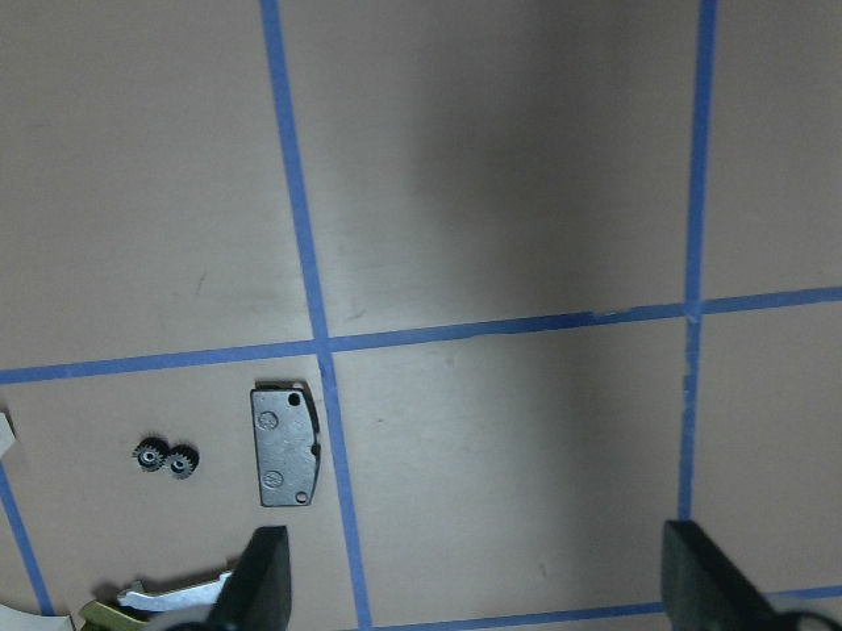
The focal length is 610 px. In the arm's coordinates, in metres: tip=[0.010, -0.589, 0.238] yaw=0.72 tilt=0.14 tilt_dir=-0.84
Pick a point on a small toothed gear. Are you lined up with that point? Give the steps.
Small toothed gear: at (182, 460)
Going straight down, the gripper lands at: (445, 311)
Gap right in the picture ≈ -0.180 m
Gap up in the picture ≈ -0.099 m
Picture right, in the arm's axes = (cos(yaw), sin(yaw)) = (cos(0.72), sin(0.72)) = (0.752, 0.659)
Picture up, in the arm's axes = (-sin(yaw), cos(yaw)) = (-0.659, 0.752)
Move = gap right × picture right + gap up × picture up = -0.180 × (0.752, 0.659) + (-0.099) × (-0.659, 0.752) = (-0.070, -0.193) m
Goal = tip + move = (0.010, -0.589) + (-0.070, -0.193) = (-0.060, -0.782) m
Length of the move = √((-0.070)² + (-0.193)²) = 0.205 m
Lined up (within 0.02 m)? 0.205 ≥ 0.02, so no
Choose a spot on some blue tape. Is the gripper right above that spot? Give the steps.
Blue tape: at (7, 496)
Going straight down, the gripper lands at: (445, 311)
Gap right in the picture ≈ -0.315 m
Gap up in the picture ≈ -0.130 m
Picture right, in the arm's axes = (cos(yaw), sin(yaw)) = (cos(0.72), sin(0.72)) = (0.752, 0.659)
Picture up, in the arm's axes = (-sin(yaw), cos(yaw)) = (-0.659, 0.752)
Move = gap right × picture right + gap up × picture up = -0.315 × (0.752, 0.659) + (-0.130) × (-0.659, 0.752) = (-0.151, -0.305) m
Goal = tip + move = (0.010, -0.589) + (-0.151, -0.305) = (-0.141, -0.894) m
Length of the move = √((-0.151)² + (-0.305)²) = 0.340 m
Lined up (within 0.02 m)? 0.340 ≥ 0.02, so no
